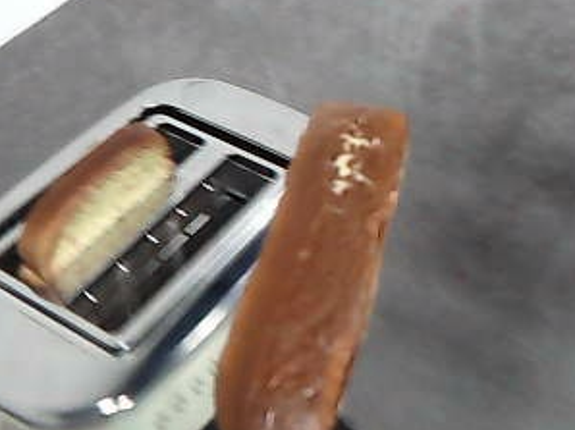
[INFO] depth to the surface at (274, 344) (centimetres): 11.0
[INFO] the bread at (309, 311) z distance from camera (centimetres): 11.1
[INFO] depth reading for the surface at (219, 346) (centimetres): 43.9
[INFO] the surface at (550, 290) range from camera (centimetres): 66.4
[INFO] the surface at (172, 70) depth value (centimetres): 87.1
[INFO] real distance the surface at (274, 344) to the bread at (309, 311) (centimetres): 0.6
